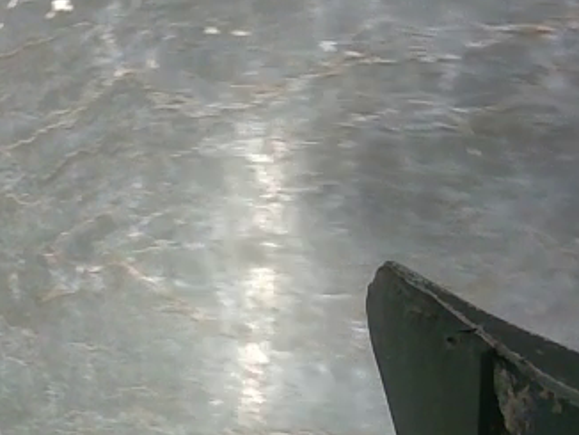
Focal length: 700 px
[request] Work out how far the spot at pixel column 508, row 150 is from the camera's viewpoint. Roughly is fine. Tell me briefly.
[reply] 21 cm, roughly.
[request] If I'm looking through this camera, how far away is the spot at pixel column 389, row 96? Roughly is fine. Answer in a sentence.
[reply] Its depth is about 22 cm.
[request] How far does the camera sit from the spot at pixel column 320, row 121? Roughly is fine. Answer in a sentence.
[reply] The camera is 23 cm from the spot at pixel column 320, row 121.
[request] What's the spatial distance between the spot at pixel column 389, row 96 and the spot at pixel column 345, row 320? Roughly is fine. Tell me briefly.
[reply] About 7 cm apart.
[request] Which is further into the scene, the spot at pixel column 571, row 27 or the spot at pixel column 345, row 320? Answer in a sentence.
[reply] The spot at pixel column 345, row 320 sits farther back.
